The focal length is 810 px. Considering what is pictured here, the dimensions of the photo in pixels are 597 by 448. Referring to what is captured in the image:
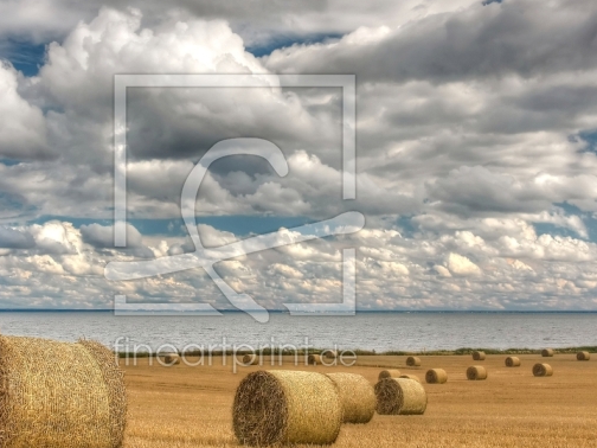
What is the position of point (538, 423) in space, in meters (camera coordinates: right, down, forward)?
(6.39, 5.35, 22.21)

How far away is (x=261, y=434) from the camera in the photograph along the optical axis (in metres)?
16.8

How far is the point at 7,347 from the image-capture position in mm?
10897

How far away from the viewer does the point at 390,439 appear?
18.2 m

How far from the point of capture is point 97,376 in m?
11.3

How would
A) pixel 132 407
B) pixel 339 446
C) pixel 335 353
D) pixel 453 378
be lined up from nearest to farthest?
pixel 339 446, pixel 132 407, pixel 453 378, pixel 335 353

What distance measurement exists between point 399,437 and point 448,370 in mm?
35201

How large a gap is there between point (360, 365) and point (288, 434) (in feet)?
135

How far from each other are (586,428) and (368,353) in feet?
168

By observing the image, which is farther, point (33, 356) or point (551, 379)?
point (551, 379)

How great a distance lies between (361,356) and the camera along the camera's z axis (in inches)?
2685

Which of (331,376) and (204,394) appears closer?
(331,376)

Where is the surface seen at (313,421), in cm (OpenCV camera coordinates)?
(30, 410, 1685)

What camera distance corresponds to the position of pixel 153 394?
120ft

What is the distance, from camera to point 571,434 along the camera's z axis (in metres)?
19.5

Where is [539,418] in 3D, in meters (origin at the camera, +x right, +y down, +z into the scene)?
(6.90, 5.62, 23.88)

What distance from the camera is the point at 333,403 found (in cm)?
1735

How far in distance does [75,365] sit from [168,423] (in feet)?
34.5

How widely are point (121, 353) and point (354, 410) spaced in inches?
2183

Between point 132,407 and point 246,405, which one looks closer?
point 246,405

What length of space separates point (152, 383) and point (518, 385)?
19.1 metres

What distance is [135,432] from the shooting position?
60.4 feet

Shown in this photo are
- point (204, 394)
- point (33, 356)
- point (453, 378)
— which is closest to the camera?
point (33, 356)
